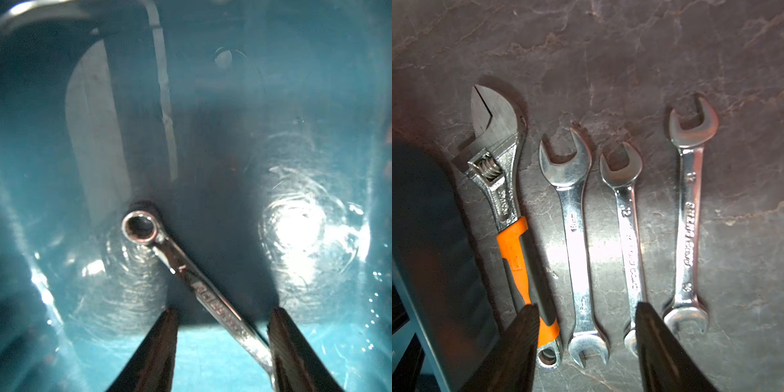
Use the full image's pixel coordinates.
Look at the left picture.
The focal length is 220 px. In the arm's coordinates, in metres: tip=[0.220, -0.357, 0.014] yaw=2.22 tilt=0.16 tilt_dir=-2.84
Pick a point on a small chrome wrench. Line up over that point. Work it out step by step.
Small chrome wrench: pixel (201, 288)
Going straight down, the gripper lands at: (224, 318)
Error right in the picture ≈ -0.010 m
Error up in the picture ≈ 0.015 m
Picture right, in the arm's axes = (cos(yaw), sin(yaw)) = (cos(2.22), sin(2.22)) = (-0.605, 0.797)
Picture up, in the arm's axes = (-sin(yaw), cos(yaw)) = (-0.797, -0.605)
Move = error right × picture right + error up × picture up = -0.010 × (-0.605, 0.797) + 0.015 × (-0.797, -0.605) = (-0.006, -0.017) m
Target = tip + move = (0.220, -0.357) + (-0.006, -0.017) = (0.214, -0.374) m
Length of the move = √((-0.006)² + (-0.017)²) = 0.018 m
Lined up already (within 0.02 m)? 0.018 < 0.02, so yes
